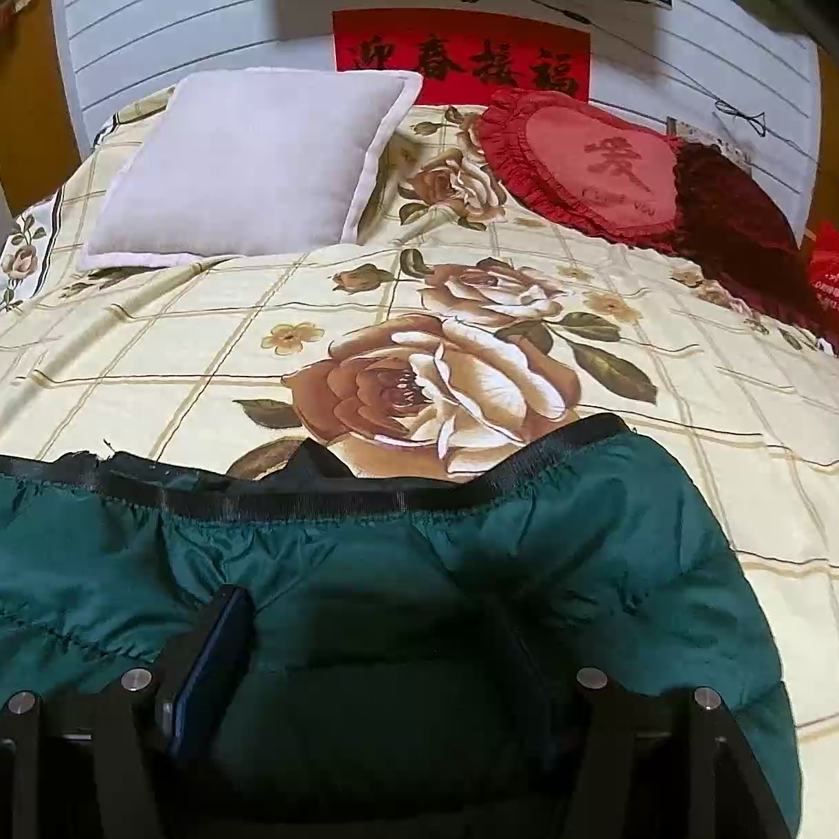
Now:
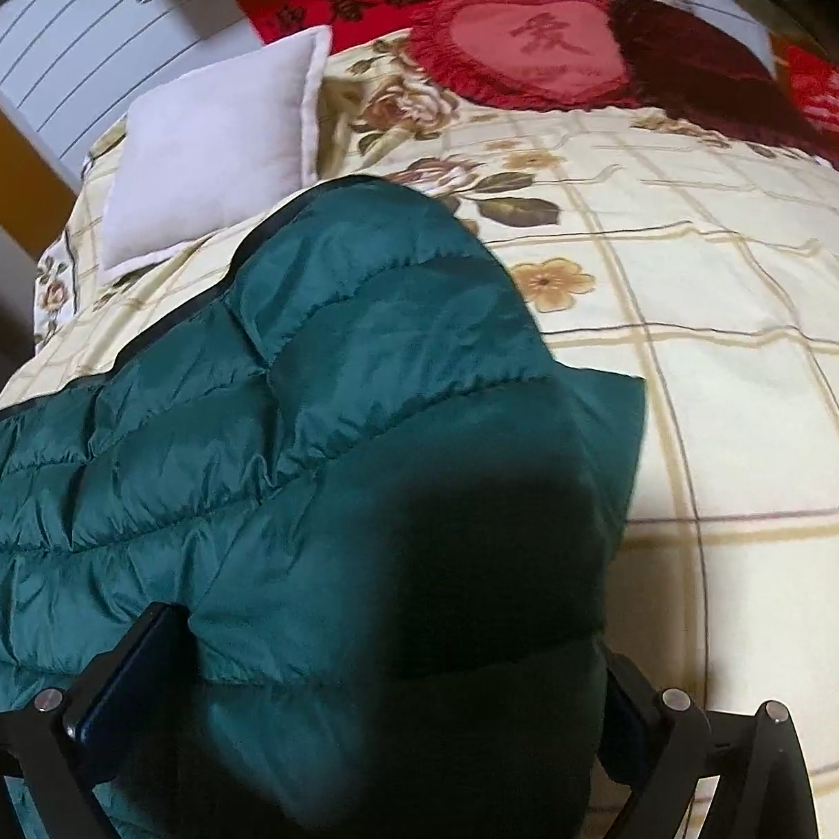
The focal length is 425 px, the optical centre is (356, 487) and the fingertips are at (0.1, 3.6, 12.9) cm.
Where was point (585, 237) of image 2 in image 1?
[679, 429]
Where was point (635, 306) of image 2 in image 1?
[727, 527]
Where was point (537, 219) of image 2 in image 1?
[636, 392]
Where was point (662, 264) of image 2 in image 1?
[741, 479]
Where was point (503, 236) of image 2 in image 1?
[605, 402]
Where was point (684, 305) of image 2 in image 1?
[758, 530]
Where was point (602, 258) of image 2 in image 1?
[696, 461]
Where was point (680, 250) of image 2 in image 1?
[752, 464]
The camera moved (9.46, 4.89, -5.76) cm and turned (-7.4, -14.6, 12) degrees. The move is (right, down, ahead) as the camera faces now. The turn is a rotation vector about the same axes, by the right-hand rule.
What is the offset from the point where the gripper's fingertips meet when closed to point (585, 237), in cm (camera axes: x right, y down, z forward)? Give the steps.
Match in image 1: (679, 429)
Lens distortion: too large to triangulate
Depth by eye ≈ 20.2 cm
Right of the camera ≈ 14.2 cm
Down from the camera ≈ -15.6 cm
From the fingertips = (right, down, depth) - fingertips = (14.2, -15.6, 20.2) - (0.1, 3.6, 12.9) = (14.1, -19.2, 7.3) cm
Between the fingers? no
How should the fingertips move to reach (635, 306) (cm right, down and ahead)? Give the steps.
Match in image 1: (727, 527)
Lens distortion: too large to triangulate
Depth by eye ≈ 16.6 cm
Right of the camera ≈ 14.1 cm
Down from the camera ≈ -9.2 cm
From the fingertips = (right, down, depth) - fingertips = (14.1, -9.2, 16.6) - (0.1, 3.6, 12.9) = (14.0, -12.8, 3.7) cm
Between the fingers? no
